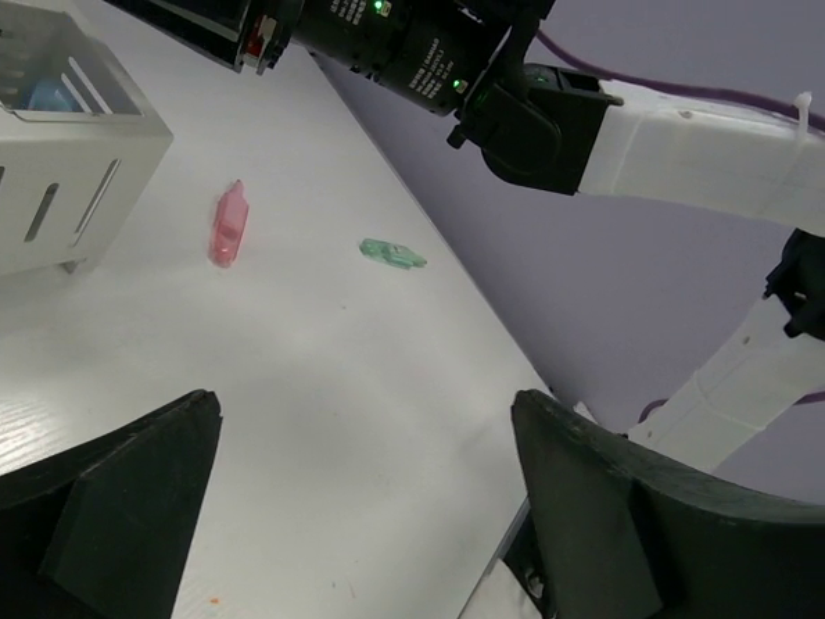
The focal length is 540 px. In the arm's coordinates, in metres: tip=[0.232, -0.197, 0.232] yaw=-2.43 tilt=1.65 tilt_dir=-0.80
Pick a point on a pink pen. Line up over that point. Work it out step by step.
Pink pen: pixel (226, 224)
Going straight down, the gripper lands at: (90, 613)
Offset right in the picture ≈ -0.006 m (measured in the arm's xy plane; from this camera angle, the point appears right of the landing spot)
Offset up in the picture ≈ 0.319 m
Picture right, in the arm's axes = (cos(yaw), sin(yaw)) = (cos(-2.43), sin(-2.43)) = (-0.757, -0.653)
Picture up, in the arm's axes = (-sin(yaw), cos(yaw)) = (0.653, -0.757)
Move = offset right × picture right + offset up × picture up = -0.006 × (-0.757, -0.653) + 0.319 × (0.653, -0.757) = (0.213, -0.238) m
Target = tip + move = (0.232, -0.197) + (0.213, -0.238) = (0.445, -0.435) m
Distance to move = √(0.213² + (-0.238)²) = 0.319 m
Lined up before moving (within 0.02 m)? 0.319 ≥ 0.02, so no
